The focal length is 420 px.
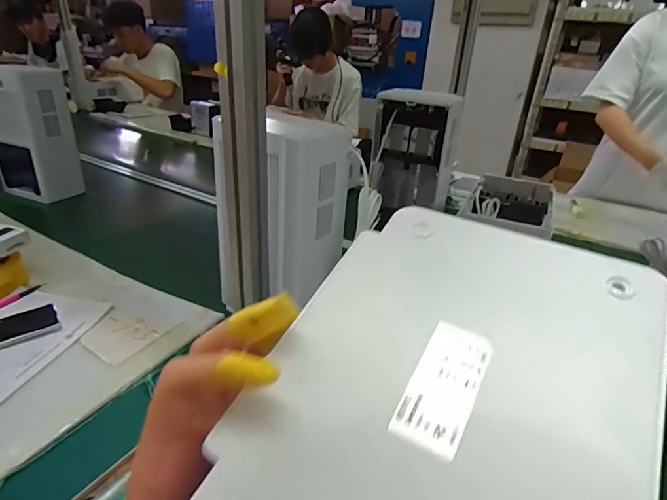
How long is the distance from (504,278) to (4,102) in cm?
145.4

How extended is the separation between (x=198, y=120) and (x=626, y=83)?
1.744m

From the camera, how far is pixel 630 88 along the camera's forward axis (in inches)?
50.97

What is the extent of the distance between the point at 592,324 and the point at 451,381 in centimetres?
6.9

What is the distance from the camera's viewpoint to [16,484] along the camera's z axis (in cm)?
48.7

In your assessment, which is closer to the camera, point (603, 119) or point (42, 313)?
point (42, 313)

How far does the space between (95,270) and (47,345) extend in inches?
8.92

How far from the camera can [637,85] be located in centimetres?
129.5

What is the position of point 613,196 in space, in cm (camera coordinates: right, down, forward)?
(97.5, -18.8, 149.0)

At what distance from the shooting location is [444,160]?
1.095m

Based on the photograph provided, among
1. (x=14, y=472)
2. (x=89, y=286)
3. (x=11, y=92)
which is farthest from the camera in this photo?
(x=11, y=92)

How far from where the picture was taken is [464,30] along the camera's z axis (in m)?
1.141

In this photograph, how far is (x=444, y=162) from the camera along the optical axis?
3.609ft

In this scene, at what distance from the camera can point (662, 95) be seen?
1279 millimetres

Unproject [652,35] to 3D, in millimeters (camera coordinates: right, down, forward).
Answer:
(937, -629, 1257)

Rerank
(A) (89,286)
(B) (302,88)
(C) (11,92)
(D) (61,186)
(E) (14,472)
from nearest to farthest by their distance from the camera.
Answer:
1. (E) (14,472)
2. (A) (89,286)
3. (C) (11,92)
4. (D) (61,186)
5. (B) (302,88)

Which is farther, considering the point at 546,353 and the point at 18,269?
the point at 18,269

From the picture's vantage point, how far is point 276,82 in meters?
2.071

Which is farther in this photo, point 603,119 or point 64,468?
point 603,119

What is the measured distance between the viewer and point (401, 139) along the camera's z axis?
1124mm

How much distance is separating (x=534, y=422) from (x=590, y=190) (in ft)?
5.405

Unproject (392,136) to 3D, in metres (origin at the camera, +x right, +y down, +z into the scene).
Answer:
(0.156, -0.301, 1.125)

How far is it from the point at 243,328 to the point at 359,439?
2.62 inches
